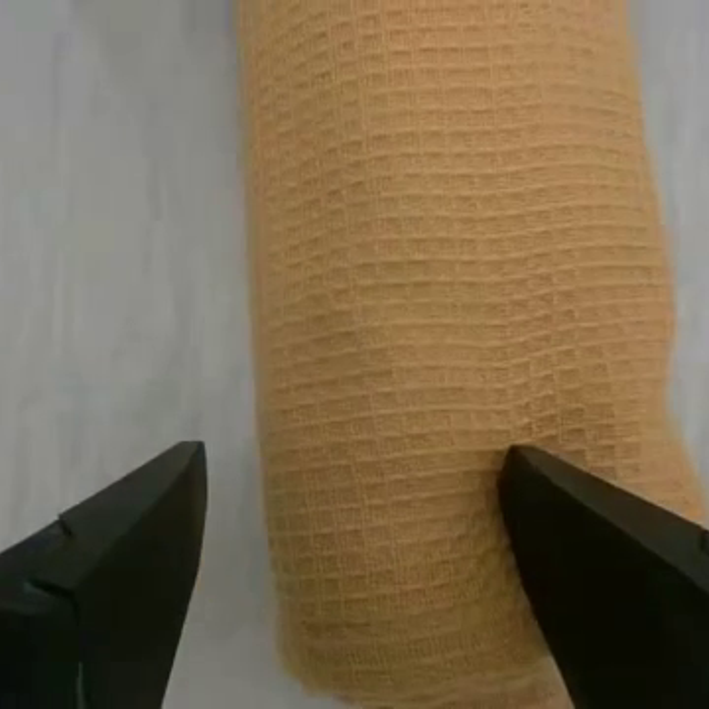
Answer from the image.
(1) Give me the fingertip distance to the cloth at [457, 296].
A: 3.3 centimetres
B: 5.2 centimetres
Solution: A
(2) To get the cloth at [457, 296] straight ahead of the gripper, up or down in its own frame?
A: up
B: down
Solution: A
